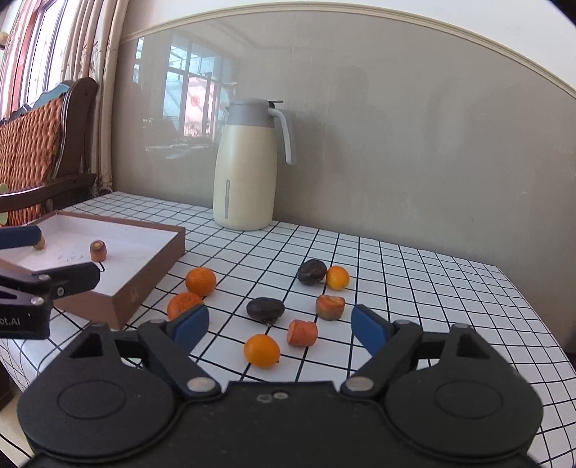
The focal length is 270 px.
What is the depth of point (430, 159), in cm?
52.1
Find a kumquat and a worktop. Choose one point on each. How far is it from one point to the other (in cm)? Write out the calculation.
Kumquat: at (261, 350), depth: about 23.0 cm
Worktop: at (413, 274), depth: about 45.0 cm
Offset in the image plane: about 26.6 cm
Depth offset = 45.0 - 23.0 = 22.0 cm
Straight-line distance = sqrt(offset in the image plane^2 + depth offset^2) = sqrt(26.6^2 + 22.0^2) = 34.5 cm
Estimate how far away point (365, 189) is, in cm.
59.1
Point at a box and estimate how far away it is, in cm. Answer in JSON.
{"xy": [119, 298], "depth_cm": 24.4}
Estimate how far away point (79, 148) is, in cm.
66.4
